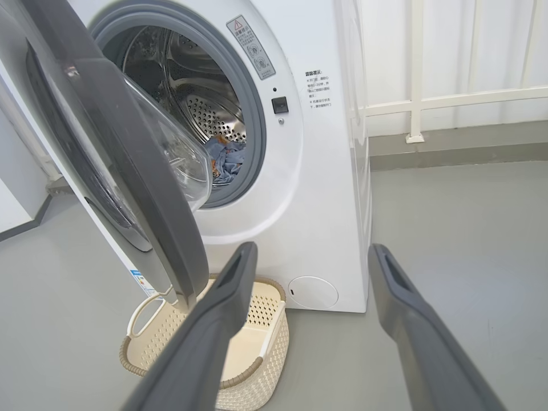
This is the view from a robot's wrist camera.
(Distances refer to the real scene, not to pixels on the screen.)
Query: What's the spatial distance between the point at x=199, y=285 and the point at x=543, y=93?
Result: 49.9 inches
Query: What's the spatial distance between the washing machine at x=327, y=200 and the point at x=354, y=176?
Result: 2.2 inches
Query: What's the spatial distance between the point at x=359, y=152 and the point at x=505, y=160?
Result: 34.6 inches
Query: What's the spatial distance between the point at x=283, y=214 and the point at x=27, y=137?
Result: 63.6 inches
Query: Which is farther away in this picture, the point at x=354, y=176 or the point at x=283, y=214?
Result: The point at x=283, y=214
Query: What depth would a depth sensor at the camera report for the washing machine at x=327, y=200?
Result: 17.1 inches
